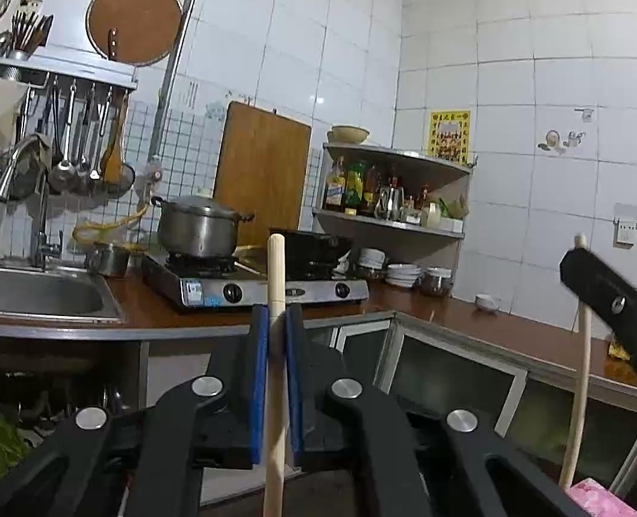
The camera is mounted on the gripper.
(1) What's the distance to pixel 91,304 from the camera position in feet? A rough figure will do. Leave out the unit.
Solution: 3
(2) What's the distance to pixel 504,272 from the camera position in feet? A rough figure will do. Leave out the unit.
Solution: 5
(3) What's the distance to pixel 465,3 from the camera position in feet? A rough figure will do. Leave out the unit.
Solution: 5
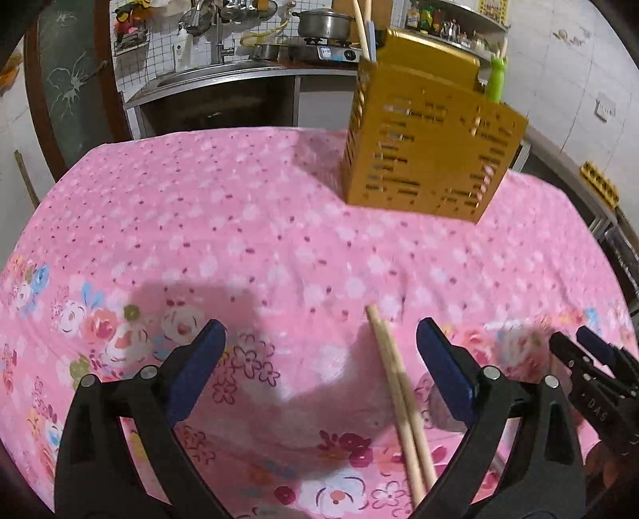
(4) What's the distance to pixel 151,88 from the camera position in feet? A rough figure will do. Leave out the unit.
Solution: 2
